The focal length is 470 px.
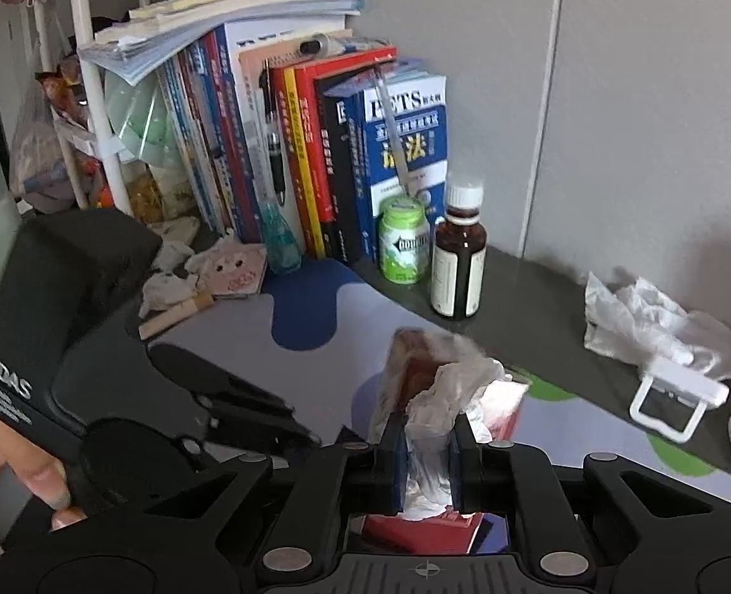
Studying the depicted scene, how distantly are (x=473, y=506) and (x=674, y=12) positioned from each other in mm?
388

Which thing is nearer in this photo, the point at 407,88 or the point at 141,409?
the point at 141,409

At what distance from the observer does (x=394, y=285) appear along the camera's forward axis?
461 millimetres

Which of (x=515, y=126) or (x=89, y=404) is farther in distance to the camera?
(x=515, y=126)

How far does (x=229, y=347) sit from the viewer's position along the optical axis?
403 mm

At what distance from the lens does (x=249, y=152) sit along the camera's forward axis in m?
0.43

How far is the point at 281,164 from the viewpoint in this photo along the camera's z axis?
1.435ft

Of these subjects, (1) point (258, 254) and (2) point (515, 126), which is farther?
(1) point (258, 254)

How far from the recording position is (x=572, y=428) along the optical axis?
1.026 ft

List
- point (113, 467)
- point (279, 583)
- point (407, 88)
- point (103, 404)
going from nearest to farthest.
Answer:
point (279, 583)
point (113, 467)
point (103, 404)
point (407, 88)

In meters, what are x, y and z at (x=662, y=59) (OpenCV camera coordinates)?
(0.233, -0.200, 0.290)

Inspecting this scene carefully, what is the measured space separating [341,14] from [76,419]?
46.3 cm

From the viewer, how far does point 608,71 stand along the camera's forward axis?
33.0 centimetres

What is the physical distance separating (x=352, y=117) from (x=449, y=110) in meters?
0.12

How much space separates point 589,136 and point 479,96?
0.388 ft

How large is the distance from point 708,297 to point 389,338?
303mm

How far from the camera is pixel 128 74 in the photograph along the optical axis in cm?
32.1

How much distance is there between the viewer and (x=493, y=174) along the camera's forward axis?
1.531 ft

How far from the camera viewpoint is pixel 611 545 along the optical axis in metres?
0.06

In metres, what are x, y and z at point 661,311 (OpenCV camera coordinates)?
(0.271, 0.011, 0.370)

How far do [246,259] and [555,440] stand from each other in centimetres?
34.0

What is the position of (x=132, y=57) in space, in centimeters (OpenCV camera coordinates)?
(-19.6, -19.5, 31.4)

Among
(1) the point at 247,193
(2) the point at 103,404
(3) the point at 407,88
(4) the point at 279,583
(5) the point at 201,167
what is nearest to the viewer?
(4) the point at 279,583
